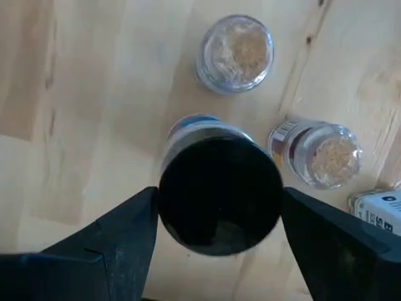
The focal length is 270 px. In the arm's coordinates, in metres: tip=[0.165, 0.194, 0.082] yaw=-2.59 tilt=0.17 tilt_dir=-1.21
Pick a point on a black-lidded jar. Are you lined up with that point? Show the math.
Black-lidded jar: pixel (221, 195)
Where the gripper would land: (221, 198)
Gap right in the image ~ -0.002 m
Gap up in the image ~ 0.005 m
Image right, in the arm's axes = (cos(yaw), sin(yaw)) = (cos(-2.59), sin(-2.59)) = (-0.852, -0.524)
Image up, in the arm's axes = (-sin(yaw), cos(yaw)) = (0.524, -0.852)
Move = gap right * image right + gap up * image up = -0.002 * (-0.852, -0.524) + 0.005 * (0.524, -0.852) = (0.004, -0.003) m
Target = tip + move = (0.165, 0.194) + (0.004, -0.003) = (0.169, 0.191) m
Length of the move = sqrt(0.004**2 + (-0.003)**2) = 0.005 m
Lined up (within 0.02 m)? 0.005 < 0.02, so yes
